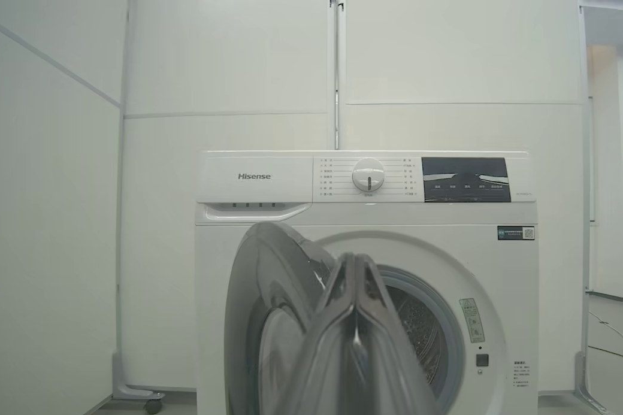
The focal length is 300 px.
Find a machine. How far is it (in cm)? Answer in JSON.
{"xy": [366, 191], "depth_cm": 45.5}
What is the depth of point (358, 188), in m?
0.45
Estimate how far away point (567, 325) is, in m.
1.00
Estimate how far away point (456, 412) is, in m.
0.46
